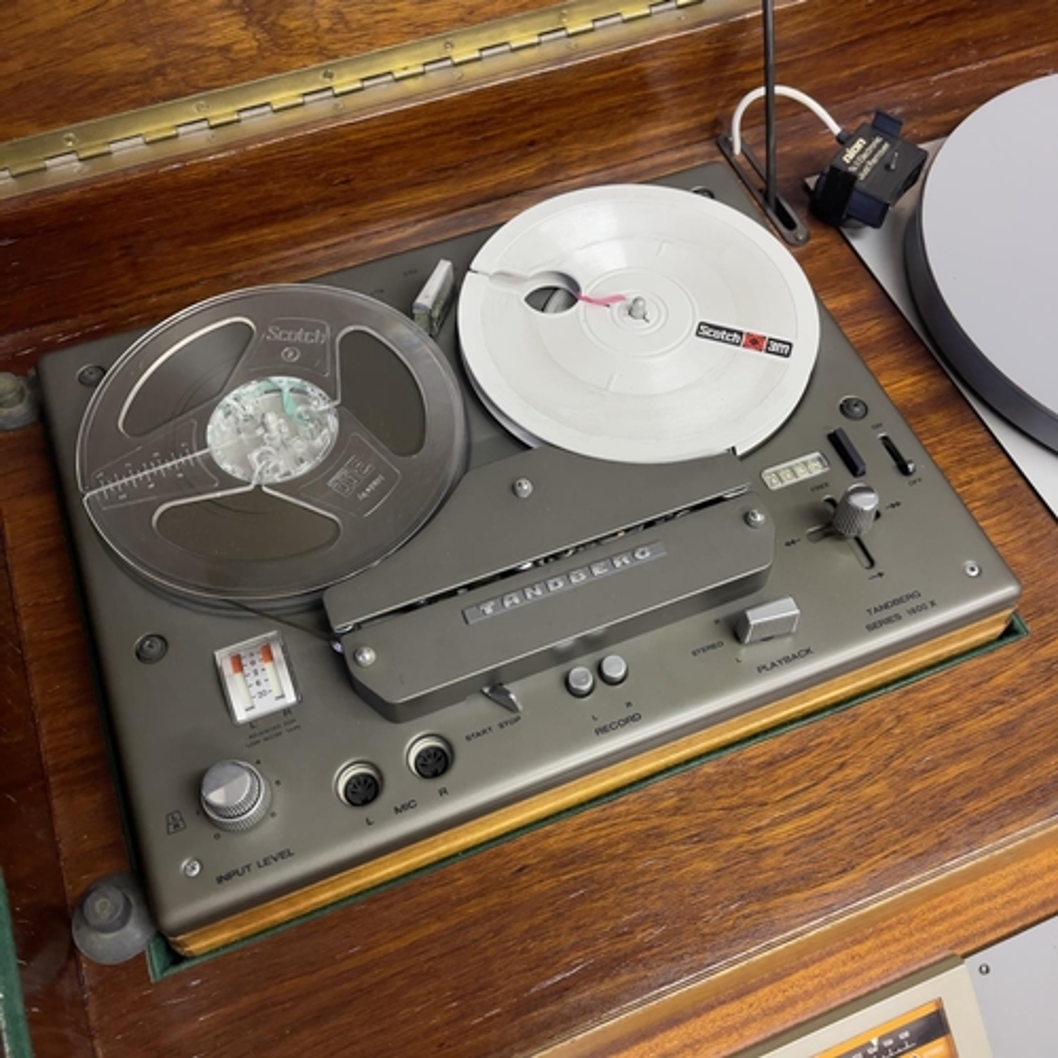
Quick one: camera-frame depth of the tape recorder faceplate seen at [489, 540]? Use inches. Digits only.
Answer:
29.8
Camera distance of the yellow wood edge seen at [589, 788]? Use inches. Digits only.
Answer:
29.8
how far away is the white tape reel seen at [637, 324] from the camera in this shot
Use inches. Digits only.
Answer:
32.3
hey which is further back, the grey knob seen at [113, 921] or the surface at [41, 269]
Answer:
surface at [41, 269]
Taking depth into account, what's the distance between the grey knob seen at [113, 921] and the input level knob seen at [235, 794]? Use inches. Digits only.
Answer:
3.0
